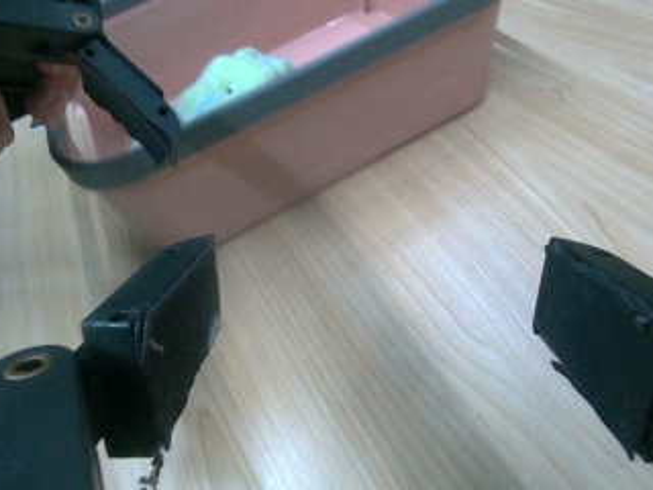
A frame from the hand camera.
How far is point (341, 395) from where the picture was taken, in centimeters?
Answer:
20.6
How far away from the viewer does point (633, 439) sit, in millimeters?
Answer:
70
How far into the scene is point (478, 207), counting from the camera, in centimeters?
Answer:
25.1
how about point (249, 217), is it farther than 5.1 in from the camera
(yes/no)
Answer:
Yes.
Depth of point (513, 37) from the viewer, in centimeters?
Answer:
33.3
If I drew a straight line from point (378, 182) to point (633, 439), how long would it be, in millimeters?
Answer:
220
